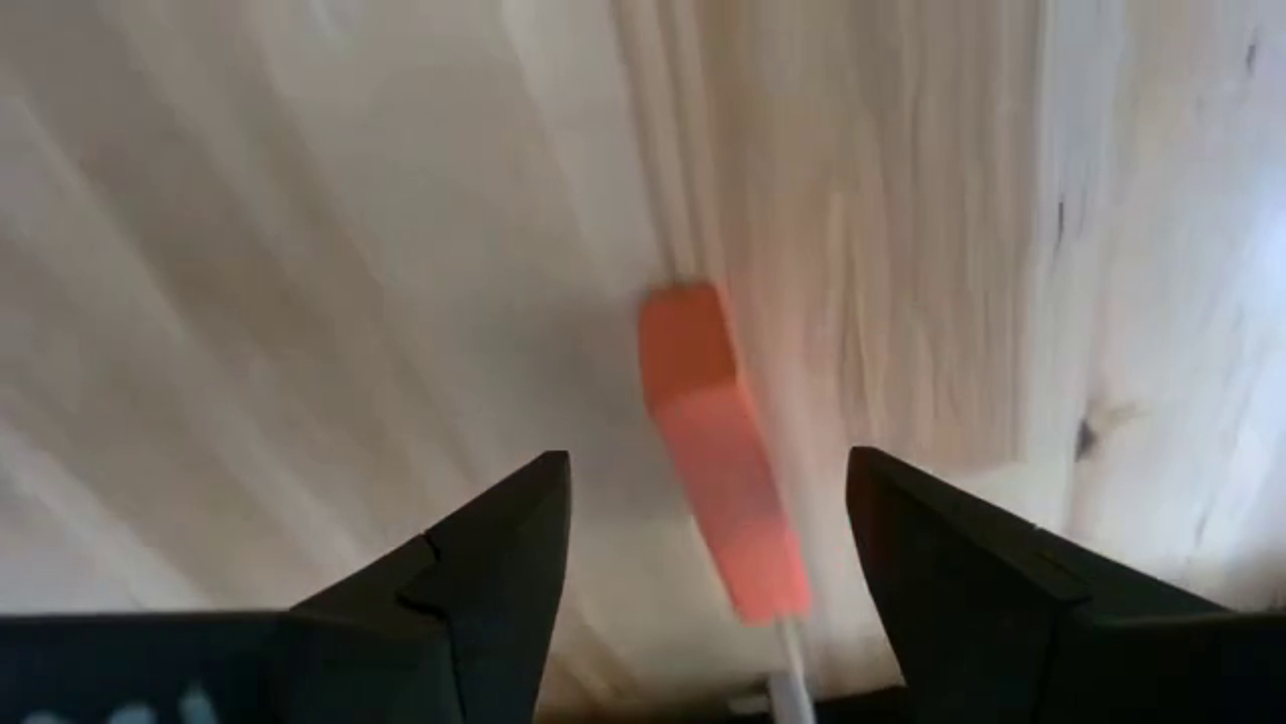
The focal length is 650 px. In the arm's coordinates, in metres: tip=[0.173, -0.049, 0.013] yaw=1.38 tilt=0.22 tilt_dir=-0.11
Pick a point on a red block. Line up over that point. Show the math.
Red block: at (718, 477)
Spot straight below the gripper: (719, 474)
Offset right in the image ≈ 0.000 m
Offset up in the image ≈ 0.002 m
Image right, in the arm's axes = (cos(yaw), sin(yaw)) = (cos(1.38), sin(1.38)) = (0.190, 0.982)
Image up, in the arm's axes = (-sin(yaw), cos(yaw)) = (-0.982, 0.190)
Move = offset right * image right + offset up * image up = 0.000 * (0.190, 0.982) + 0.002 * (-0.982, 0.190) = (-0.002, 0.000) m
New position = tip + move = (0.173, -0.049) + (-0.002, 0.000) = (0.171, -0.049) m
Length of the move = sqrt((-0.002)^2 + 0.000^2) = 0.002 m
Lined up before the move (within 0.02 m)? 0.002 < 0.02, so yes
